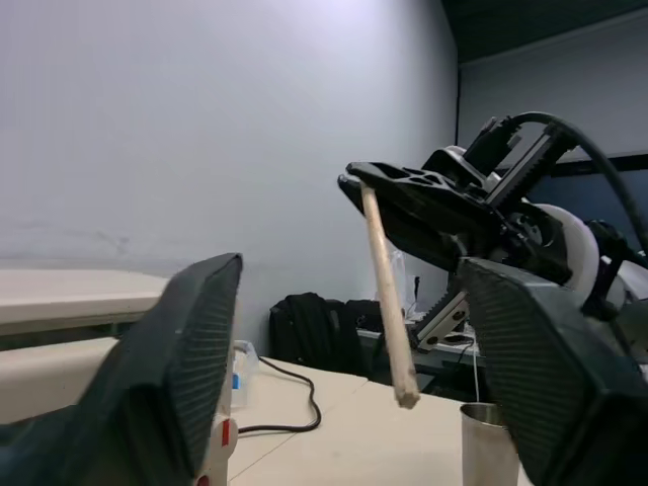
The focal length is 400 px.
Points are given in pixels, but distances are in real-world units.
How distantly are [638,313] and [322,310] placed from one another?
0.99 meters

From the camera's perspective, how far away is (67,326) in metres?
0.26

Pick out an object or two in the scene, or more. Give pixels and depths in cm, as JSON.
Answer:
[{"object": "grey metal cup", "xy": [489, 446], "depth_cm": 35.4}]

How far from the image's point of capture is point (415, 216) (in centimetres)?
18.8

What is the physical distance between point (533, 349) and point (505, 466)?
0.35 m

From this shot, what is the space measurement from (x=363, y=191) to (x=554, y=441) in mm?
126

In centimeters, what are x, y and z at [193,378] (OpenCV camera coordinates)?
(-2.4, 2.4, 7.3)

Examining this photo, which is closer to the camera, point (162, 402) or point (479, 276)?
point (162, 402)

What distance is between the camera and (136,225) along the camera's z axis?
721 millimetres

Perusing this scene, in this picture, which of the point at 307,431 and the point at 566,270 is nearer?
the point at 566,270

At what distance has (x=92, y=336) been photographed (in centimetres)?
27.2

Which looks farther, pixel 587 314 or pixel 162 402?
pixel 587 314

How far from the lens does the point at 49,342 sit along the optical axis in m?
0.25

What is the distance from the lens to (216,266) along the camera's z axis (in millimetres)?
89

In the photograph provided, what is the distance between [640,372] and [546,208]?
0.18 m

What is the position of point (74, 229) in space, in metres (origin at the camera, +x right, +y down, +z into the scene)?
(-0.396, -0.027, 0.631)

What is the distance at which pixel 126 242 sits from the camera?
27.73 inches

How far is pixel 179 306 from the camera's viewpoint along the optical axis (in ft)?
0.24
